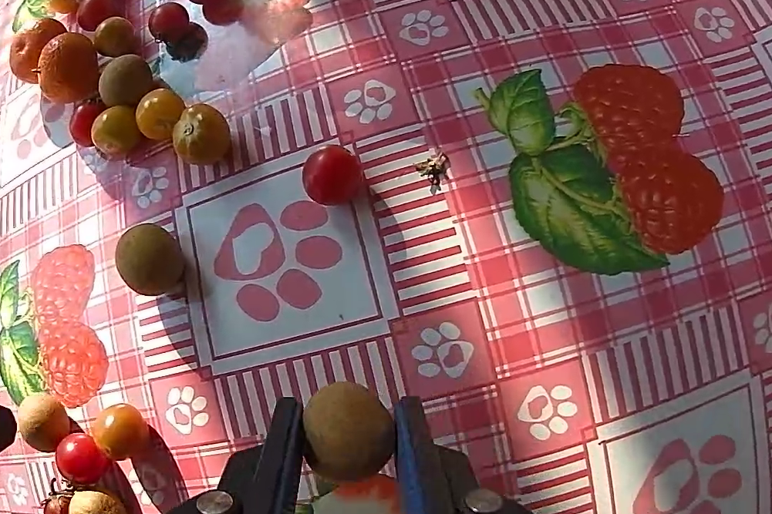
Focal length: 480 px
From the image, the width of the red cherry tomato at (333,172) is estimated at 0.019 m.
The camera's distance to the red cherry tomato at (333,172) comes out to 0.148 m.
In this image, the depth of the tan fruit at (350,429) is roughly 0.109 m.
